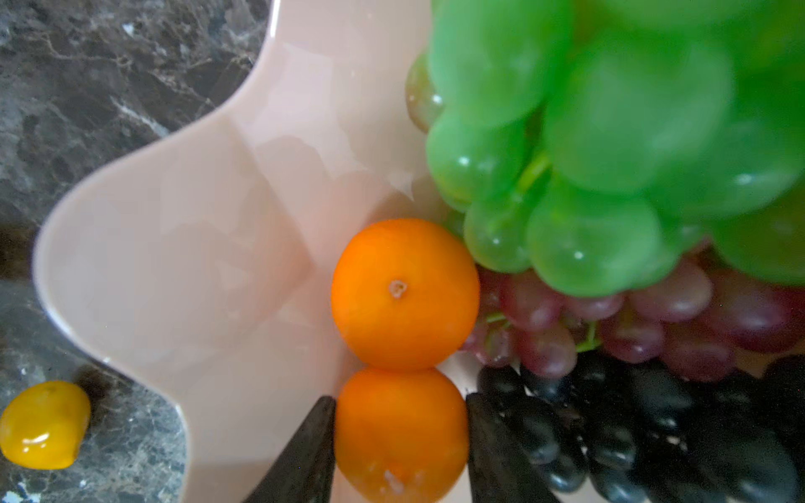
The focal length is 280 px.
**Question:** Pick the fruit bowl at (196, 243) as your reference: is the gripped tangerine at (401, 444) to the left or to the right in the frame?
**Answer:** right

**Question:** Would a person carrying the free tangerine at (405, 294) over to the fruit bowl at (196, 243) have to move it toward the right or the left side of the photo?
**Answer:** left

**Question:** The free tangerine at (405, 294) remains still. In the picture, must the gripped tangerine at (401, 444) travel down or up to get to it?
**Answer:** up

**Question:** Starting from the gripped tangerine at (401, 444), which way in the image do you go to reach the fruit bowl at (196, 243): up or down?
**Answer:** up

